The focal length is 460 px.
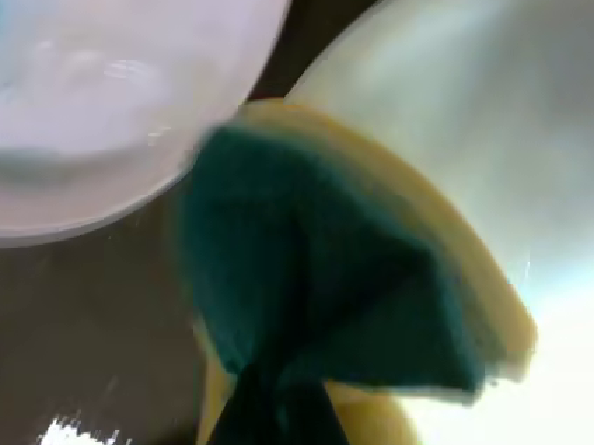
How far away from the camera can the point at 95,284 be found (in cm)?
15.9

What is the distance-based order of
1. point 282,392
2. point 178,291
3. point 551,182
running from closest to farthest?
point 282,392 < point 551,182 < point 178,291

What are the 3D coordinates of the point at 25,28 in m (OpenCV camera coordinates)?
(-0.079, -0.056, 0.130)

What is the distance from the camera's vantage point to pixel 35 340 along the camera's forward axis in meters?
0.17

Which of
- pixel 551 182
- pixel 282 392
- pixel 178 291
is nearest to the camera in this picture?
pixel 282 392

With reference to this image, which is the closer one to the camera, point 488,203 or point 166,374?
point 488,203

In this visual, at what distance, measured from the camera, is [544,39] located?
118 millimetres

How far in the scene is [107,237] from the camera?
0.15 m

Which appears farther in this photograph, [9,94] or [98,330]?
[98,330]

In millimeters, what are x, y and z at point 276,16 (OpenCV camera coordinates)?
(-6, -60, 131)

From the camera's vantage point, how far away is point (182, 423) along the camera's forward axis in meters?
0.17

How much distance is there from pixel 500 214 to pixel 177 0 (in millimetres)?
114

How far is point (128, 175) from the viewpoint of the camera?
14.7cm

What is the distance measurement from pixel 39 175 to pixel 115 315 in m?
0.06

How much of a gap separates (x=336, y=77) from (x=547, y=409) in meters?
0.13

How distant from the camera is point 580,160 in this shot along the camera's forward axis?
131mm

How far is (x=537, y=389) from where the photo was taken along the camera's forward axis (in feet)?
0.50

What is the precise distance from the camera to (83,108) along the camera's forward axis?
136 mm

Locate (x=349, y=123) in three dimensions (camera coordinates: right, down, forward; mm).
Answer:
(15, -29, 133)

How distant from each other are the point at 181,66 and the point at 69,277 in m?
0.09

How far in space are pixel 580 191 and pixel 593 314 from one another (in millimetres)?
41

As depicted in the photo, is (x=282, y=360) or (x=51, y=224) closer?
(x=282, y=360)

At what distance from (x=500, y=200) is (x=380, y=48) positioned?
5.8cm
